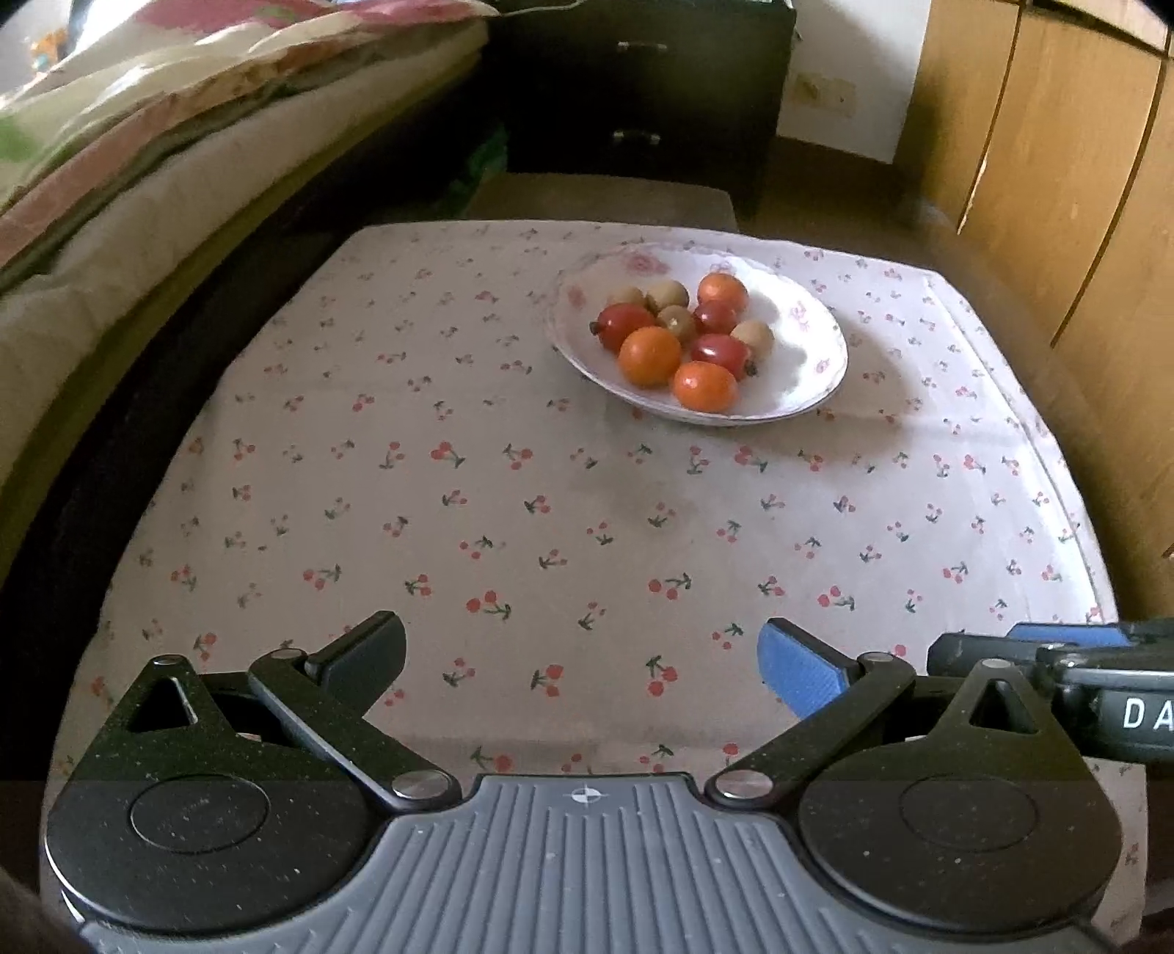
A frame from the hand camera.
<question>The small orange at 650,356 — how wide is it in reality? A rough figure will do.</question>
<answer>3cm</answer>
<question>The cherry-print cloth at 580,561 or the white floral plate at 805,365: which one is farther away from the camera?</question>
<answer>the white floral plate</answer>
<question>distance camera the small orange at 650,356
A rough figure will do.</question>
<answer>29cm</answer>
